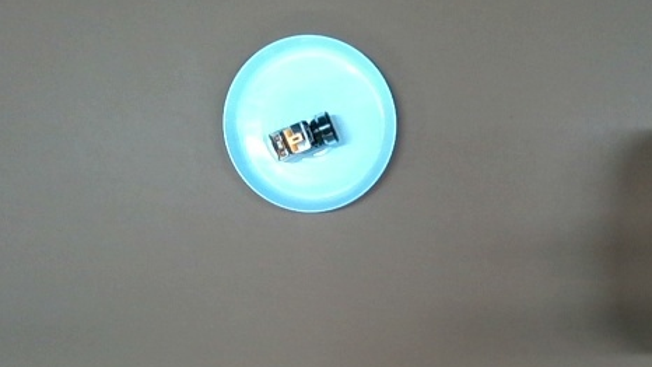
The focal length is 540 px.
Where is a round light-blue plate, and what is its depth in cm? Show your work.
Pixel: (300, 77)
Endpoints: (309, 35), (309, 212)
Size in the image = 212 - 35 = 177 px
True size ≈ 18.6 cm
Depth = focal length * true size / size in the image = 540 * 18.6 / 177 = 56.7 cm
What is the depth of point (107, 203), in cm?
60.8
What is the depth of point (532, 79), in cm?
58.9
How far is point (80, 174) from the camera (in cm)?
60.3
